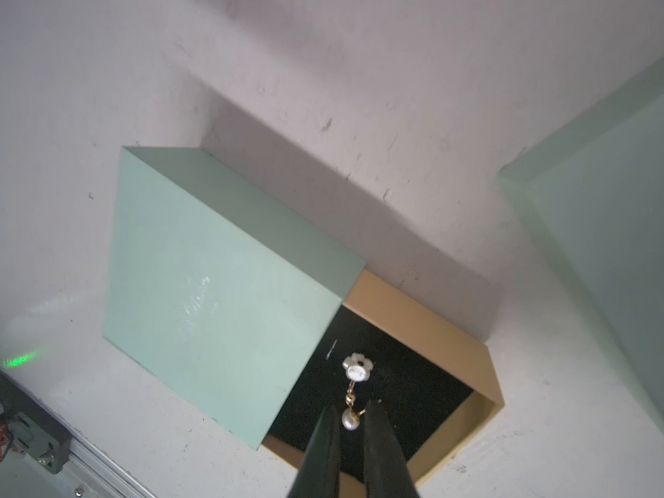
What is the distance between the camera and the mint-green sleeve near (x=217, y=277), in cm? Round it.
about 10 cm
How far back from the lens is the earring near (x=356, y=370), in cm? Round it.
about 11 cm
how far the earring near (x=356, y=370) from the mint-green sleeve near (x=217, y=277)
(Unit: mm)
about 64 mm
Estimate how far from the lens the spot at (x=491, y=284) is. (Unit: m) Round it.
about 0.11 m
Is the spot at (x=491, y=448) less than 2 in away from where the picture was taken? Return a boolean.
false
